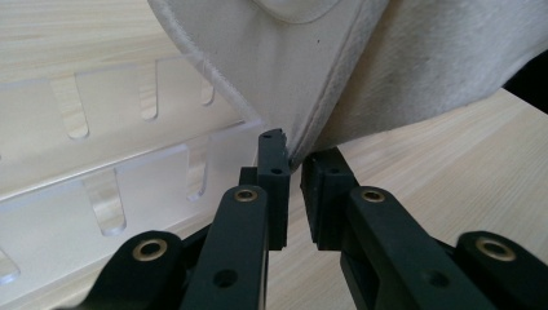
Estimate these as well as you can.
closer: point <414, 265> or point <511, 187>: Point <414, 265>
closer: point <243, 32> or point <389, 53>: Point <389, 53>
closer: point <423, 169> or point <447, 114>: Point <423, 169>
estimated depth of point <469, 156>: 25.6 centimetres
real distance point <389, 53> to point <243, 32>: 8.4 centimetres
